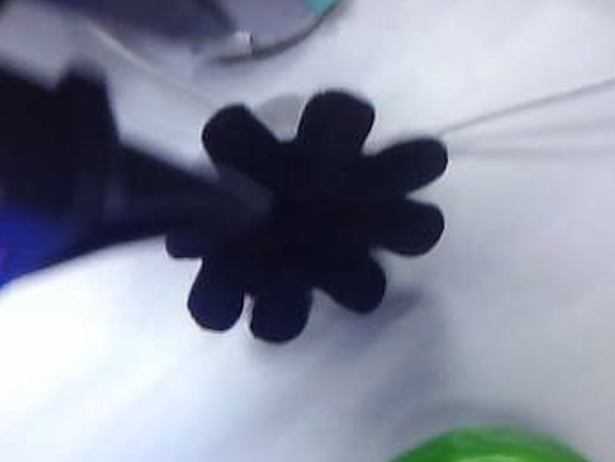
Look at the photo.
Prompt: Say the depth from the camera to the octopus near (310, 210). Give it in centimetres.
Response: ~24.7 centimetres

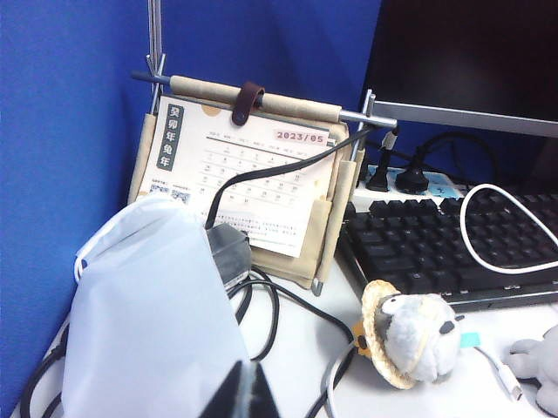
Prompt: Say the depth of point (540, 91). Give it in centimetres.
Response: ~38.6 centimetres

